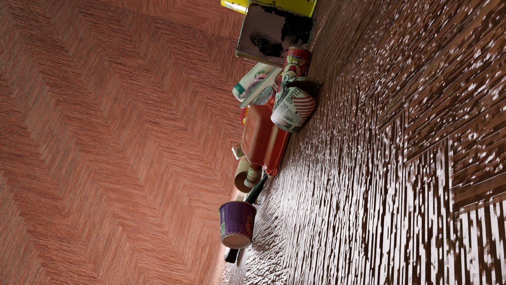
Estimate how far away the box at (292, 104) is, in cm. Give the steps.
Edge pixels: (311, 78), (283, 130)
Real size ≈ 11.1 cm
Size in pixels = √((311 - 283)² + (130 - 78)²) = 59 px
Focal length ≈ 360 px
Depth = focal length × real size / size in pixels = 360 × 11.1 / 59 = 67.7 cm
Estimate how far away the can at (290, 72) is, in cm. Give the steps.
Edge pixels: (299, 47), (275, 104)
Real size ≈ 14.1 cm
Size in pixels = √((299 - 275)² + (104 - 47)²) = 62 px
Depth = focal length × real size / size in pixels = 360 × 14.1 / 62 = 81.9 cm
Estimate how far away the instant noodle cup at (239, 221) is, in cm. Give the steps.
Edge pixels: (236, 200), (236, 249)
Real size ≈ 13.3 cm
Size in pixels = 249 - 200 = 49 px
Depth = focal length × real size / size in pixels = 360 × 13.3 / 49 = 97.7 cm
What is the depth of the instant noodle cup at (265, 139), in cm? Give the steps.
Edge pixels: (269, 102), (270, 177)
Real size ≈ 18.3 cm
Size in pixels = √((270 - 269)² + (177 - 102)²) = 75 px
Depth = focal length × real size / size in pixels = 360 × 18.3 / 75 = 87.8 cm
